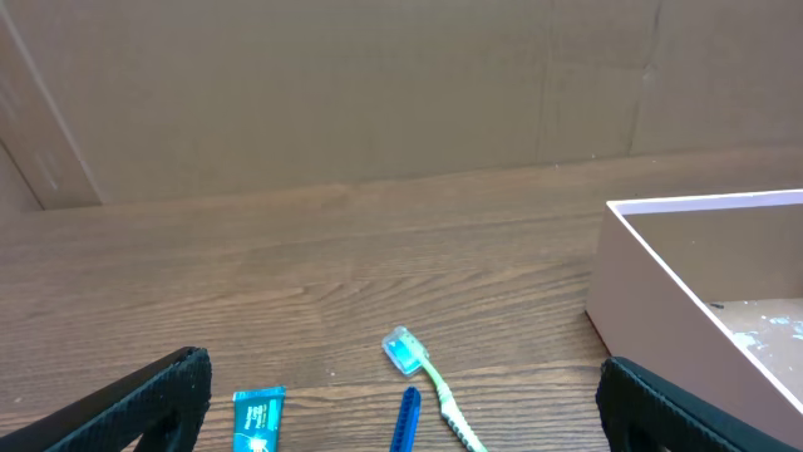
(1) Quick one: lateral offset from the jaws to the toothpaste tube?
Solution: 9.9 cm to the left
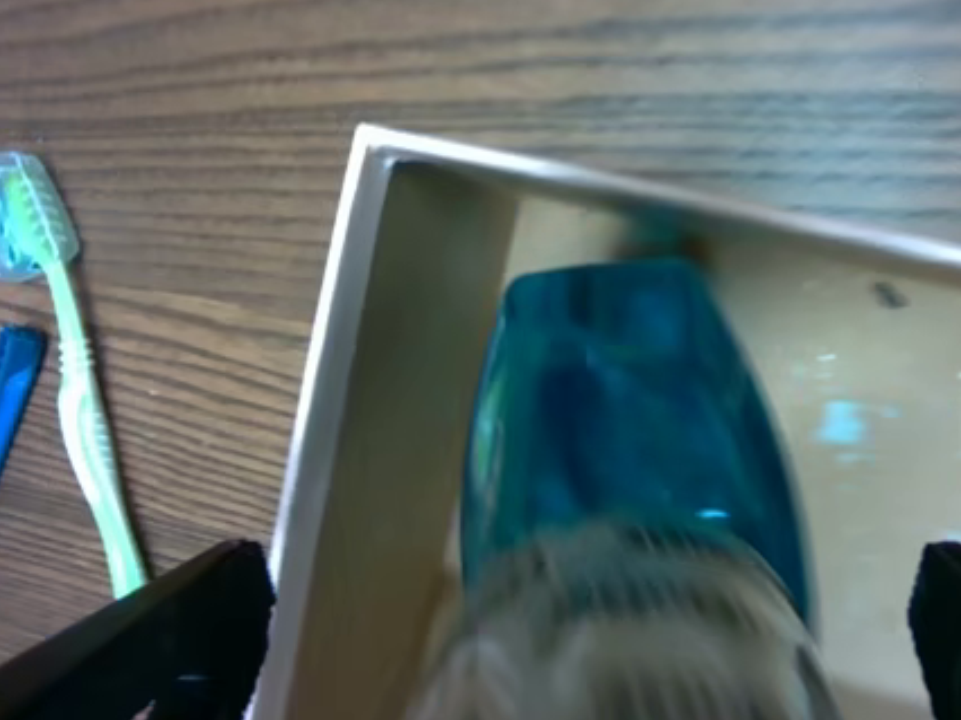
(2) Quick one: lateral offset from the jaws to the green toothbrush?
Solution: 17.0 cm to the left
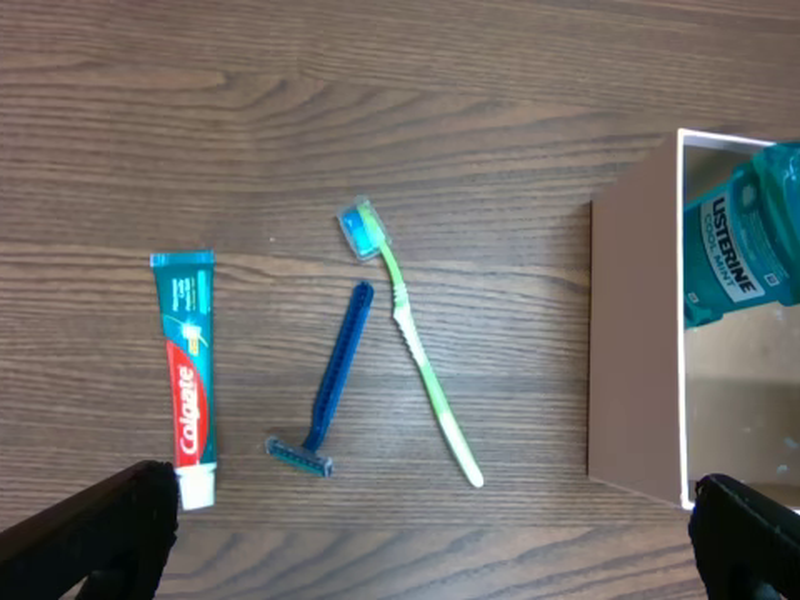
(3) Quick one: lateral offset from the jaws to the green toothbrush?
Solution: 4.4 cm to the left
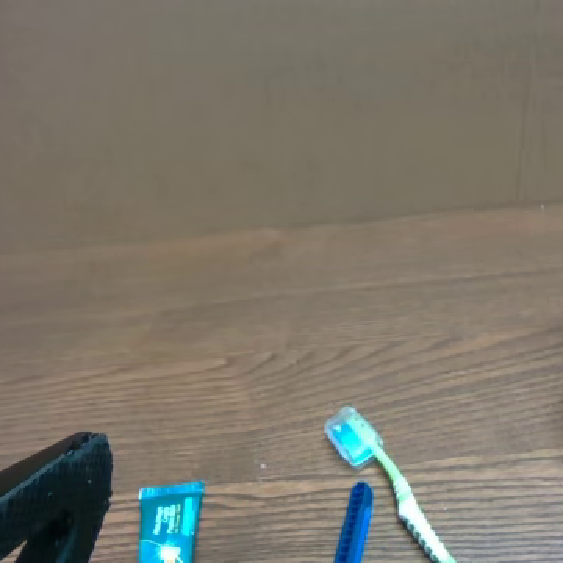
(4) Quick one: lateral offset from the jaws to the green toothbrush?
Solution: 0.3 cm to the right
